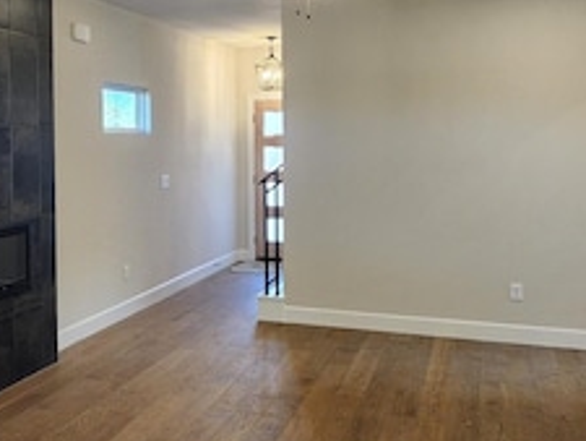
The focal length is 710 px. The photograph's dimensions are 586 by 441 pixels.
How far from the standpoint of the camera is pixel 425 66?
529 centimetres

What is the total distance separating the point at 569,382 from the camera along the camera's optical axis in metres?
4.53

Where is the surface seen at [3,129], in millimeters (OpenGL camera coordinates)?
(-1716, 539, -4002)

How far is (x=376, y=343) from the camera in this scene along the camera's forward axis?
17.2 feet

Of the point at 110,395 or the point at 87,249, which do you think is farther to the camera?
the point at 87,249

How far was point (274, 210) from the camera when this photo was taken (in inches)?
332

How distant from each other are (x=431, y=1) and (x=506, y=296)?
86.1 inches

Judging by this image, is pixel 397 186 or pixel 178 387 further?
pixel 397 186

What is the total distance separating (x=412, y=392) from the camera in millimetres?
4262

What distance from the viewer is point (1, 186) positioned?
401cm

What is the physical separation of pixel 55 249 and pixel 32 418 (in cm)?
131

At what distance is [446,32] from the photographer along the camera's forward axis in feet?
17.1

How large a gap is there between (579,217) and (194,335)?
2840 millimetres

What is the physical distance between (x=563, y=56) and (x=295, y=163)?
6.64 feet

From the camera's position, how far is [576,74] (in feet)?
16.5

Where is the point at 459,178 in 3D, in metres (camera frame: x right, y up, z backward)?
(1.18, 0.31, -5.33)

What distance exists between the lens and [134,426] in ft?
11.9

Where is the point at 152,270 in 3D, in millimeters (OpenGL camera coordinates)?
(-1273, -435, -6258)

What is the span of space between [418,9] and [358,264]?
196cm

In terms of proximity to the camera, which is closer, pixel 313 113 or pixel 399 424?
pixel 399 424

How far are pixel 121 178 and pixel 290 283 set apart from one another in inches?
62.9
